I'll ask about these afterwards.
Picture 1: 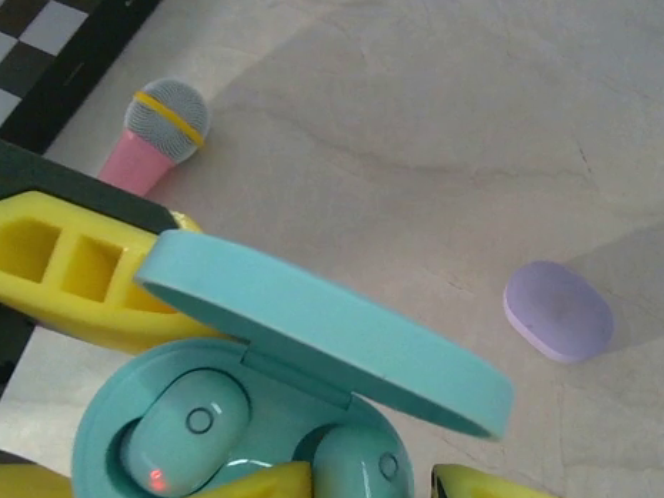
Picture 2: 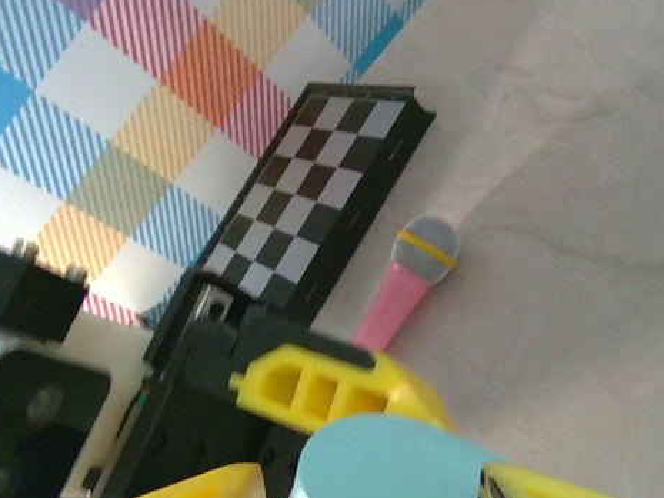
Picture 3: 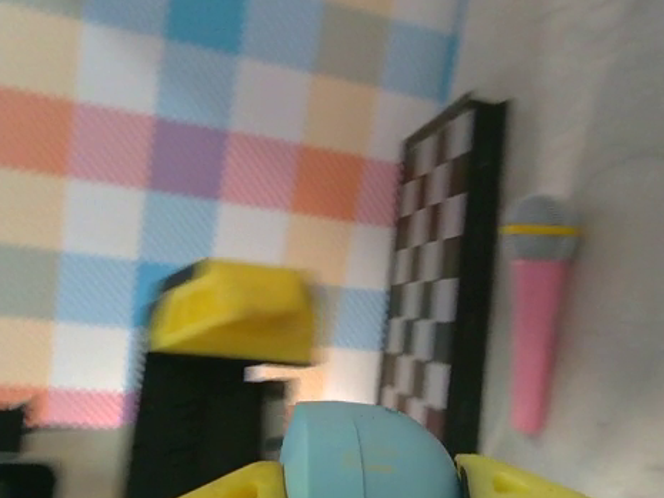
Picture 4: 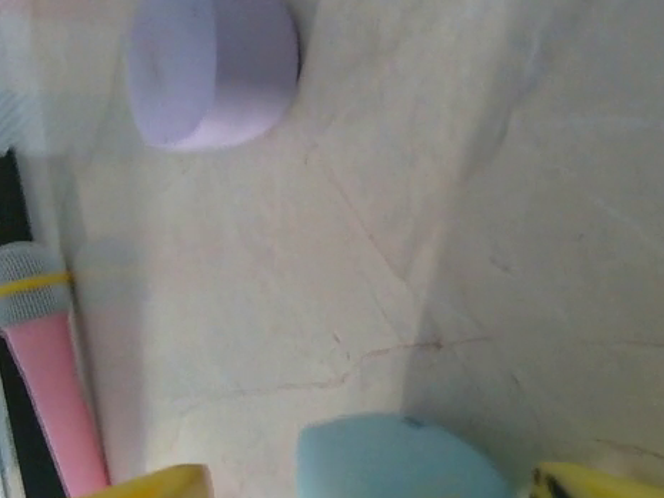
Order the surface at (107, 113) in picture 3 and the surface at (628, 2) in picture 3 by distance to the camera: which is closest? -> the surface at (628, 2) in picture 3
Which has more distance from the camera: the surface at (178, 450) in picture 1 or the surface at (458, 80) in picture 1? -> the surface at (458, 80) in picture 1
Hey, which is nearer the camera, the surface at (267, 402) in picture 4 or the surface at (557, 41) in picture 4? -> the surface at (557, 41) in picture 4
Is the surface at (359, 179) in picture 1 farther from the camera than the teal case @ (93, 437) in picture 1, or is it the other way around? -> the surface at (359, 179) in picture 1
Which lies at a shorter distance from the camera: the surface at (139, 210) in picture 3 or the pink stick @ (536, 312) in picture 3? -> the pink stick @ (536, 312) in picture 3
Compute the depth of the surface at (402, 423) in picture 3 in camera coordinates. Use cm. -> around 8.8 cm
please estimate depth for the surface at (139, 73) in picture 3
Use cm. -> around 67.1 cm
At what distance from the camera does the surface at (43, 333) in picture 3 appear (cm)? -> around 69.1 cm
